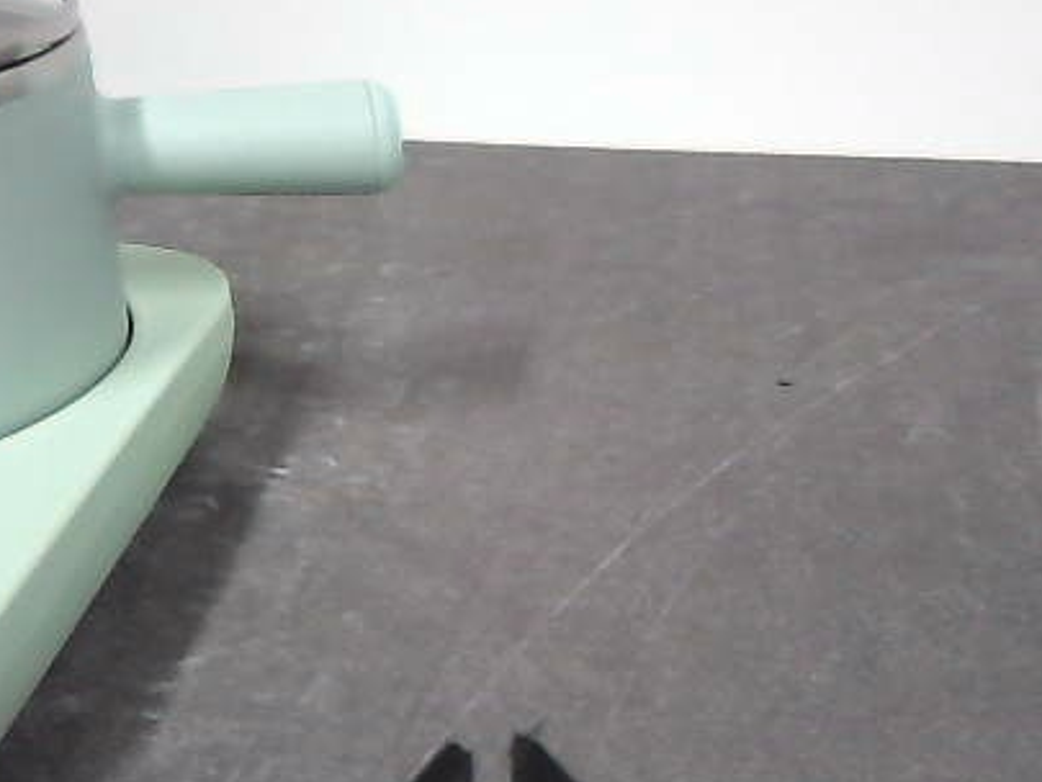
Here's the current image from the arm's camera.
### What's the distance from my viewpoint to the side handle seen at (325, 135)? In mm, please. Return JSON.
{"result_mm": 329}

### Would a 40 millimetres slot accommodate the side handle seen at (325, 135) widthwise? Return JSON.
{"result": true}

